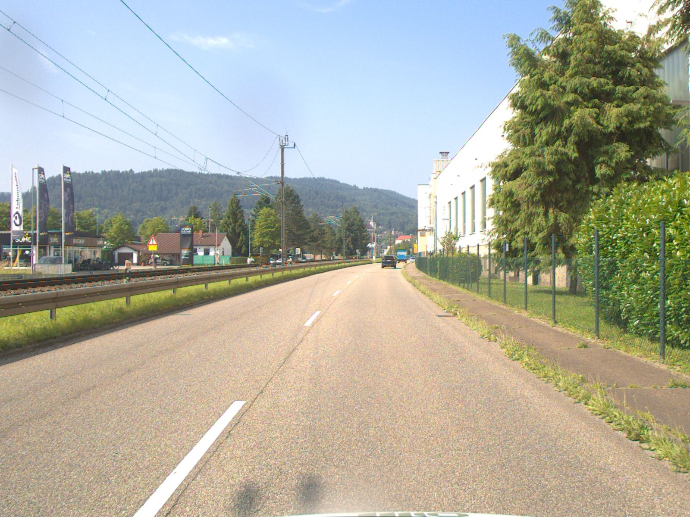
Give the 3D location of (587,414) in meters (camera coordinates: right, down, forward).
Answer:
(2.44, 1.50, 6.91)

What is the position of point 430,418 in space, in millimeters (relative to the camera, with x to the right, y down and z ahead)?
(825, 1479, 6724)

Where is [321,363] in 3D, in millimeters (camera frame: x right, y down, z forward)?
(-341, 1434, 10022)

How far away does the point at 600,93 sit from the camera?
718 inches

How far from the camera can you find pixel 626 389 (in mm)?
7638

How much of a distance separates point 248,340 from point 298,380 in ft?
13.3

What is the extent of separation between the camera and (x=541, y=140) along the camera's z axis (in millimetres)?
18304

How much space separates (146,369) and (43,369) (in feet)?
4.27

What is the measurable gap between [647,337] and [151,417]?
835cm

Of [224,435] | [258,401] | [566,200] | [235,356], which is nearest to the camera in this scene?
[224,435]

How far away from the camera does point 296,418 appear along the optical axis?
21.8 feet

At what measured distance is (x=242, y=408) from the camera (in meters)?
7.09

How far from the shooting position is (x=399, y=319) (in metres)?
17.4

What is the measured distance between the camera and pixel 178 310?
1865cm

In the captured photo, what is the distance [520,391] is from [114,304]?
10426 millimetres

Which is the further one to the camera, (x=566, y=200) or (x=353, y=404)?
(x=566, y=200)

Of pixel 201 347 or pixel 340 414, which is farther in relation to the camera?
pixel 201 347

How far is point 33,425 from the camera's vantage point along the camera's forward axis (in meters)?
6.30

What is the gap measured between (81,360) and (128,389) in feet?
7.76

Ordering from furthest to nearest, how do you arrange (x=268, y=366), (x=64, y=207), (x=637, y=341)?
1. (x=64, y=207)
2. (x=637, y=341)
3. (x=268, y=366)

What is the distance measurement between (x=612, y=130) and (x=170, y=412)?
47.7 feet

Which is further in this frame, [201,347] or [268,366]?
[201,347]

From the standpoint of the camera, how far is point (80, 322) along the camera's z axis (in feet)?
42.7
